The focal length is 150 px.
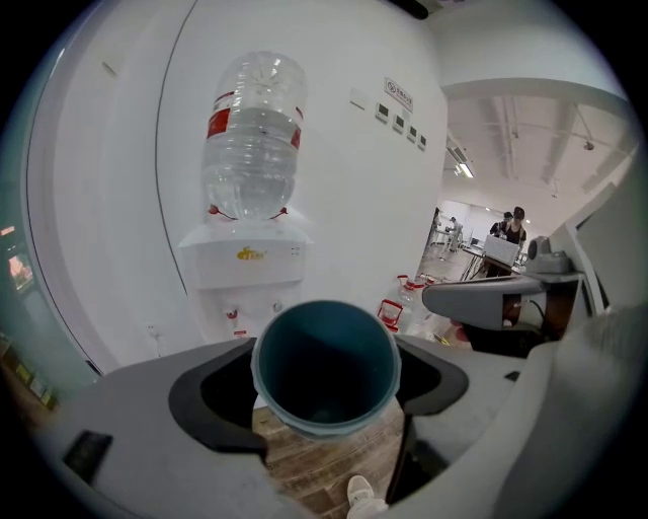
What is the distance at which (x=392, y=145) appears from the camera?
691mm

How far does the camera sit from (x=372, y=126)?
0.597m

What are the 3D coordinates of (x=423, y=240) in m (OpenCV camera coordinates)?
(0.856, -0.164, 1.175)

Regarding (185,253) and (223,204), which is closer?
(185,253)

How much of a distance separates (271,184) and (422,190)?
1.084 m

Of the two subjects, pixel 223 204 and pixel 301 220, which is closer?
pixel 223 204

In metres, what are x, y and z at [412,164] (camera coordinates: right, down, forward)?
(0.570, -0.614, 0.812)

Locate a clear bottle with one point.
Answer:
(253, 137)

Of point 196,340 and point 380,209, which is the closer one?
point 196,340

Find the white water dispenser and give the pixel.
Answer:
[247,267]

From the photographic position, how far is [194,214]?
0.412m

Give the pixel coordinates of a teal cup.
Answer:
(327, 364)

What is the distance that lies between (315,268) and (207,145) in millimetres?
628

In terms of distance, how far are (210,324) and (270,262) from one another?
9.28 inches

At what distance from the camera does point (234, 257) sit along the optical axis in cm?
29.1

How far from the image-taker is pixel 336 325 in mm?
98

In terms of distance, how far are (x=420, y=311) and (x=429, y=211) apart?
0.820m

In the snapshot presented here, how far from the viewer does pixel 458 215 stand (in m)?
5.006

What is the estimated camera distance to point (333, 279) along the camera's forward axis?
83.5 centimetres

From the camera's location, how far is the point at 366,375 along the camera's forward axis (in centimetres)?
8.5
